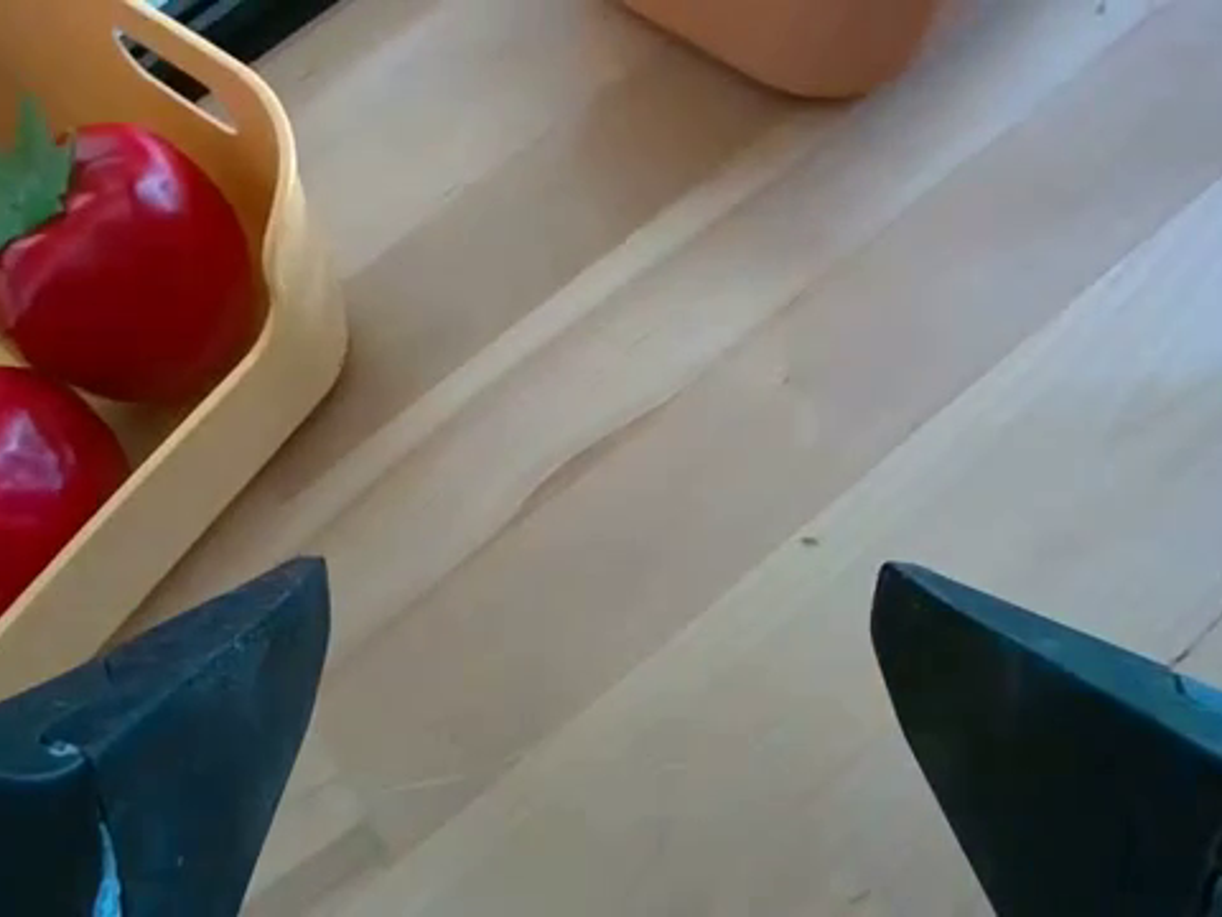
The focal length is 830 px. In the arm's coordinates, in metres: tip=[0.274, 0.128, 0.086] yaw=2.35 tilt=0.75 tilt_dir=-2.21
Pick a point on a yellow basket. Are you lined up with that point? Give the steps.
Yellow basket: at (143, 531)
Where the gripper would land if lowered vertically: (610, 697)
Error right in the image ≈ -0.106 m
Error up in the image ≈ 0.035 m
Image right, in the arm's axes = (cos(yaw), sin(yaw)) = (cos(2.35), sin(2.35)) = (-0.703, 0.711)
Image up, in the arm's axes = (-sin(yaw), cos(yaw)) = (-0.711, -0.703)
Move = error right · image right + error up · image up = -0.106 · (-0.703, 0.711) + 0.035 · (-0.711, -0.703) = (0.050, -0.100) m
Target = tip + move = (0.274, 0.128) + (0.050, -0.100) = (0.324, 0.028) m
Length of the move = √(0.050² + (-0.100)²) = 0.112 m
Lined up (within 0.02 m)? 0.112 ≥ 0.02, so no
